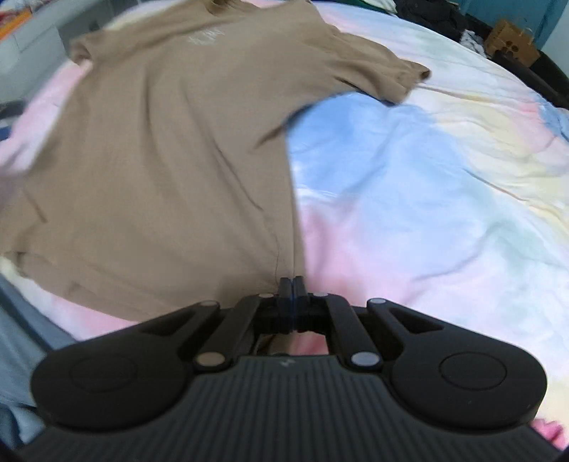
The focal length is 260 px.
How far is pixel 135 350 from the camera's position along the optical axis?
2.08 inches

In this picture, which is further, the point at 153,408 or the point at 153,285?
the point at 153,285

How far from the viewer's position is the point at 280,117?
293mm

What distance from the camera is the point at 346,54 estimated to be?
368mm

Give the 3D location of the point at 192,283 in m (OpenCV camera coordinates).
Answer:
(-0.079, 0.051, 0.203)

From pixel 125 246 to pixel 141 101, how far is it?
203mm

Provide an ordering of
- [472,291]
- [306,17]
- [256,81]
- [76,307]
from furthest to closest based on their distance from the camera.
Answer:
[306,17] → [256,81] → [472,291] → [76,307]

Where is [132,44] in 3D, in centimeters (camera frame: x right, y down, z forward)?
(-29.9, -34.0, 35.5)

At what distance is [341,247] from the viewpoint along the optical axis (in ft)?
0.758

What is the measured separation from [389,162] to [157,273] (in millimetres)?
270

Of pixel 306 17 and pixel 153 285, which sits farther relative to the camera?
pixel 306 17

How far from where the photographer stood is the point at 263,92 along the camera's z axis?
307mm

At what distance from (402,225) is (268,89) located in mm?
231

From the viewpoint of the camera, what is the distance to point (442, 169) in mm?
298

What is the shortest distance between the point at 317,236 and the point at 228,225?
0.080m

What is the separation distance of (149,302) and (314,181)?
194 millimetres

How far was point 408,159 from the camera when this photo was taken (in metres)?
0.294

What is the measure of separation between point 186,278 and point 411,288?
0.649ft

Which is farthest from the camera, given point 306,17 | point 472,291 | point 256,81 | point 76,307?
point 306,17

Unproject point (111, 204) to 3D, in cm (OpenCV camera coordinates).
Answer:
(-18.0, -1.7, 22.5)

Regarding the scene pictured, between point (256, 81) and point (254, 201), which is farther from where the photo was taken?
point (256, 81)

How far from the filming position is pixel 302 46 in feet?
1.161

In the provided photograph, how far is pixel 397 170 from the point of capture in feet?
0.925
